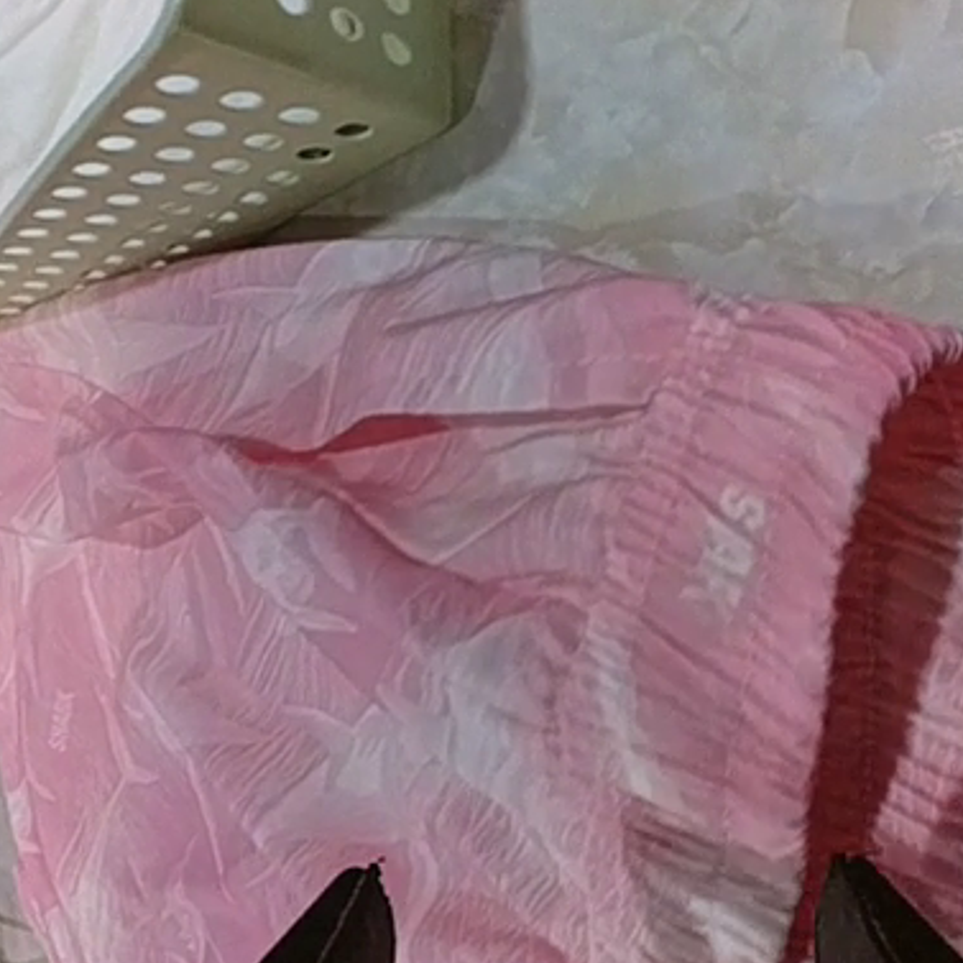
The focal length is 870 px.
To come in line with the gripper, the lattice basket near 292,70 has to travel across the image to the right.
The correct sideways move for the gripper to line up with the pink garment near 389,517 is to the left.
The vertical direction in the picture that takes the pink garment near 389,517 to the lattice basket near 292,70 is up.
